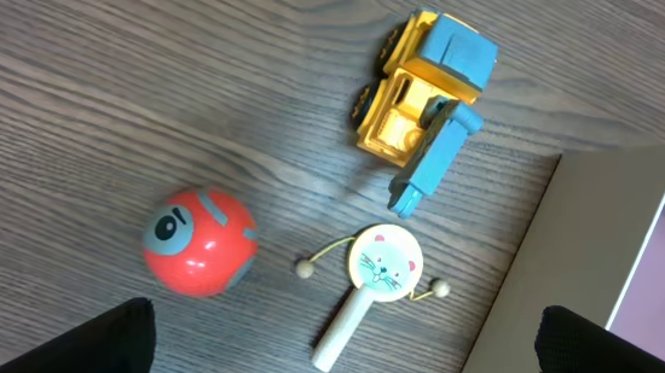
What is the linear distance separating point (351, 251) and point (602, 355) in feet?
0.632

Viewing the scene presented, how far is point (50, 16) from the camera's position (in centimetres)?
24.2

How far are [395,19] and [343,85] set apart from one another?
0.197 ft

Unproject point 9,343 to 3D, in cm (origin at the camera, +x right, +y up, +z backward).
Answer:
(-19.1, -9.3, -24.1)

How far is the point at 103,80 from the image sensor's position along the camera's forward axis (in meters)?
0.247

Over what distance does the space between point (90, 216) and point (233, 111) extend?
0.108 metres

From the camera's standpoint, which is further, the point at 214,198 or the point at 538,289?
the point at 538,289

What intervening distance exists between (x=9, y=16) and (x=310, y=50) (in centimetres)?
17.9

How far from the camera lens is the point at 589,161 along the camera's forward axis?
0.845 ft

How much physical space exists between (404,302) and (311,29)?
197mm

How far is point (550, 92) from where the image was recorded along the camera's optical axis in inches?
11.20

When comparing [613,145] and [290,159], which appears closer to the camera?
[290,159]

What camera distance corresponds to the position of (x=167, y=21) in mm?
251

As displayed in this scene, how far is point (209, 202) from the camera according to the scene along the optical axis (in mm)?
213

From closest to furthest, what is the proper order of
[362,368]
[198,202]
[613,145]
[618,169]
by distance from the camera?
[198,202], [618,169], [362,368], [613,145]

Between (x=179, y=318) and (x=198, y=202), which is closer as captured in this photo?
(x=198, y=202)

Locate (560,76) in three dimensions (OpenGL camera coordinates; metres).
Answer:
(0.172, 0.083, -0.285)

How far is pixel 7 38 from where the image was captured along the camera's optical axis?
0.240 metres

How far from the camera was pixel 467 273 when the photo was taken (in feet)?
0.912

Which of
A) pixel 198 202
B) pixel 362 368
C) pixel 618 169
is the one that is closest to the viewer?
pixel 198 202

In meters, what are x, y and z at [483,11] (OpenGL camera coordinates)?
(0.110, 0.128, -0.277)

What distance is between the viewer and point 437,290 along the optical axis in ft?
0.886

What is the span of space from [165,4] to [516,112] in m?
0.251
